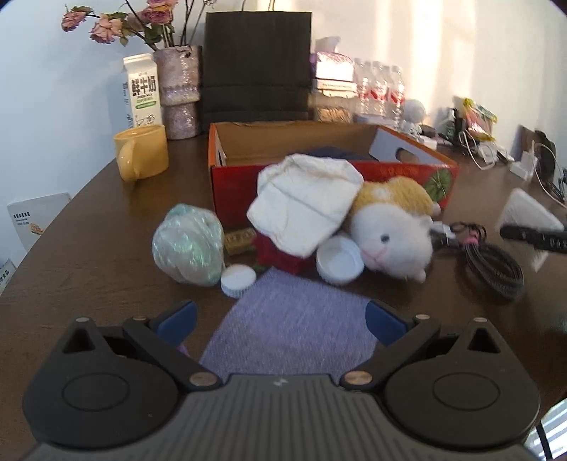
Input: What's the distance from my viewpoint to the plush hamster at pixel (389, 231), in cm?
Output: Looks like 19.2 cm.
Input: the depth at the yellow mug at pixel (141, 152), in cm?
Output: About 36.9 cm.
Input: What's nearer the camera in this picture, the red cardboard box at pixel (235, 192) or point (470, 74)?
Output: the red cardboard box at pixel (235, 192)
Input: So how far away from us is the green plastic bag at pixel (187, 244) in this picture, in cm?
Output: Roughly 18.6 cm.
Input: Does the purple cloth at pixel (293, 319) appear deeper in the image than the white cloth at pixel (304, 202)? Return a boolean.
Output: false
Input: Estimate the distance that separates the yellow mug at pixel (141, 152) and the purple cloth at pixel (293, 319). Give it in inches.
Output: Just about 14.2 in.
